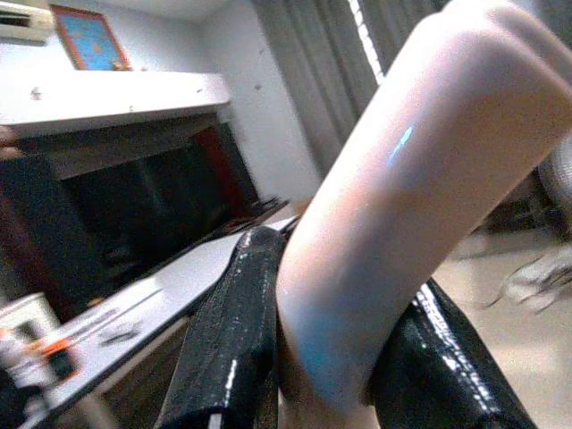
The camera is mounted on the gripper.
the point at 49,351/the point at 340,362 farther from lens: The point at 49,351.
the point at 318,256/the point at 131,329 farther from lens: The point at 131,329.
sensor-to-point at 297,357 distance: 6.5cm.
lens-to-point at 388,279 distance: 5.8cm.
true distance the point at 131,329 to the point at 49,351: 22.8cm.
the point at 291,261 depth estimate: 6.5cm.
